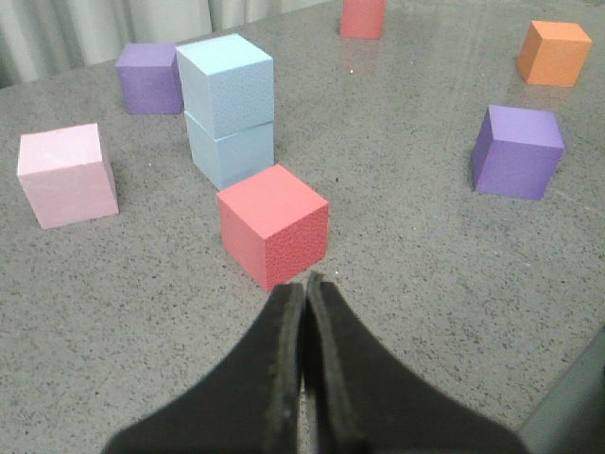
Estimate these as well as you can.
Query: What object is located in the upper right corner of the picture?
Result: An orange cube.
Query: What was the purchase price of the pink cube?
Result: The photo cannot show that.
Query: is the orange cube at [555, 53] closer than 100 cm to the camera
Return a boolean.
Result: True
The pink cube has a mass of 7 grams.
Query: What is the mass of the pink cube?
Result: The pink cube has a mass of 7 grams.
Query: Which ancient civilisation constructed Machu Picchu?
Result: The Inca civilisation.
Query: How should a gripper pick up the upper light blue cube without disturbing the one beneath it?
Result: Grasp it gently by two opposite sides and lift it straight up.
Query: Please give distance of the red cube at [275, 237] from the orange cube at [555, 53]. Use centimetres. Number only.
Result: 47.8
